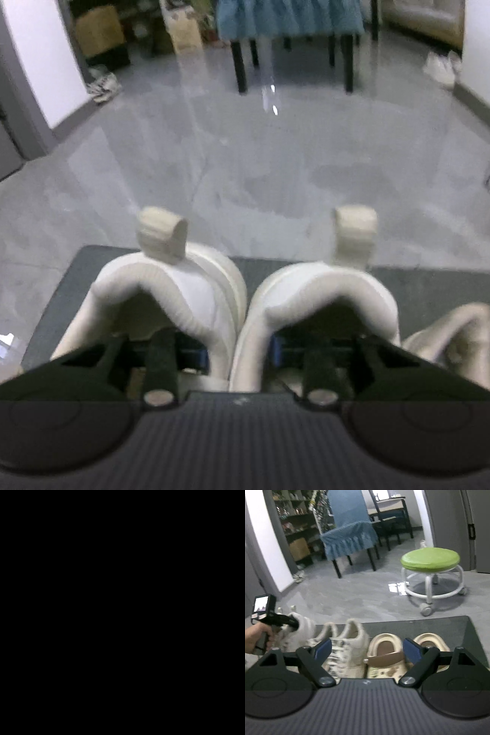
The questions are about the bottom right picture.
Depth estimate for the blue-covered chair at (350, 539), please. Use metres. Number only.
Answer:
1.03
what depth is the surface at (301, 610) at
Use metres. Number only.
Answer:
1.11
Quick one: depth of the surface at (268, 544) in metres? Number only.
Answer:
1.11
